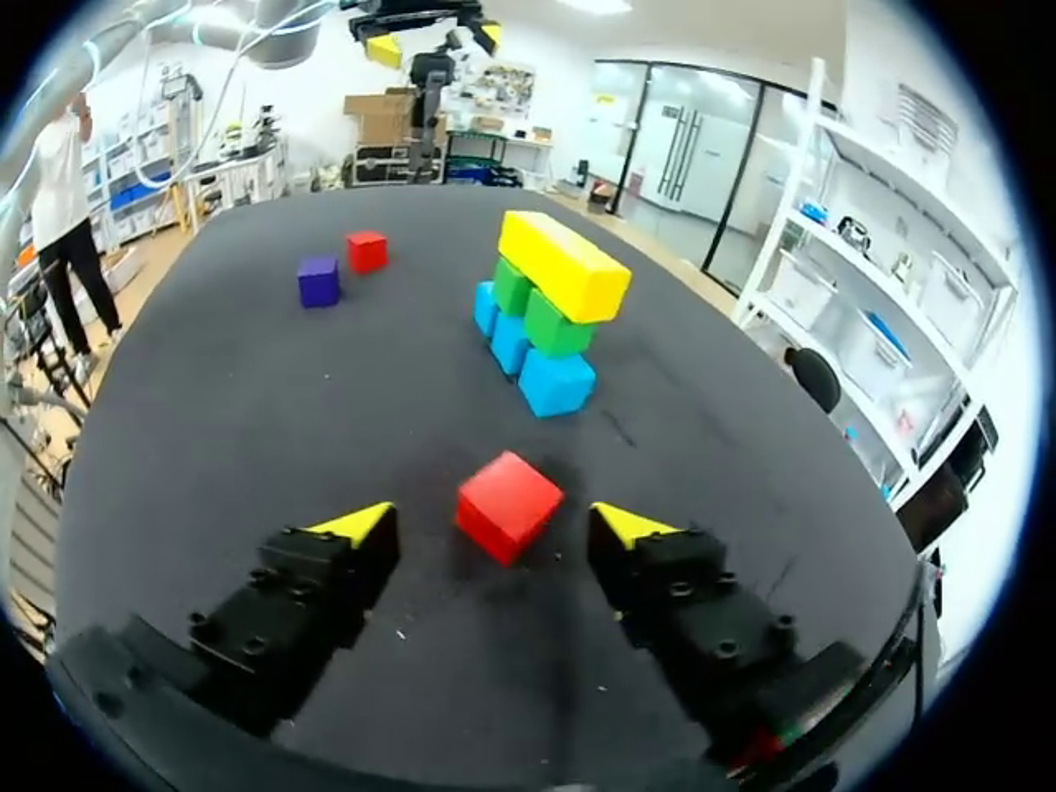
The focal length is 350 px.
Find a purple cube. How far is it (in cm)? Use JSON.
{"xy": [317, 276], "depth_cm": 22.9}
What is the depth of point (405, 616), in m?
0.110
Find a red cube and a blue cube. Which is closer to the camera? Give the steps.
Red cube: at (507, 502), depth ≈ 12.5 cm
Blue cube: at (555, 383), depth ≈ 18.6 cm
Compare the depths: 12.5 < 18.6
Closer: red cube
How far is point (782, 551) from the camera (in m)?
0.148
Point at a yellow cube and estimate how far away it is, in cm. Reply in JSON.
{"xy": [581, 279], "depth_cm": 15.8}
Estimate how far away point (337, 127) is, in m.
2.742
